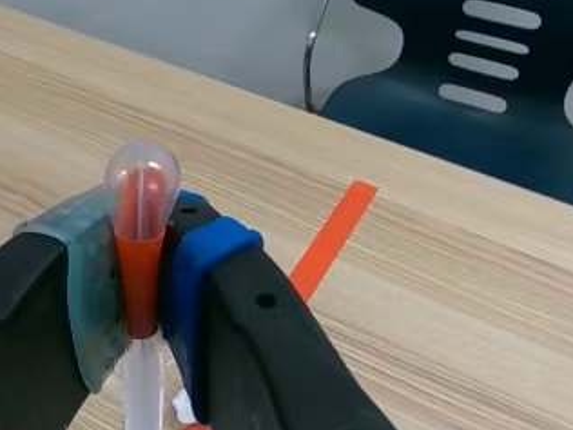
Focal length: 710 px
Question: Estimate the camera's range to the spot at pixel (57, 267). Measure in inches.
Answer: Depth: 3.7 in.

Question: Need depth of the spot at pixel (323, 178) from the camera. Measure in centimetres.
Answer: The camera is 55.8 cm from the spot at pixel (323, 178).

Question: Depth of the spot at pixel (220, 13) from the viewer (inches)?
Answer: Approximately 46.6 in.

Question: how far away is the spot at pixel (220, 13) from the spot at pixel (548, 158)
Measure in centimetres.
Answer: 56.7 cm or so.

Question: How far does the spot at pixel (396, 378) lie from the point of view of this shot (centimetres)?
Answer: The depth is 43.9 cm.

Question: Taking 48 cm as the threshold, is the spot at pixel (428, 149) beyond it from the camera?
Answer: Yep

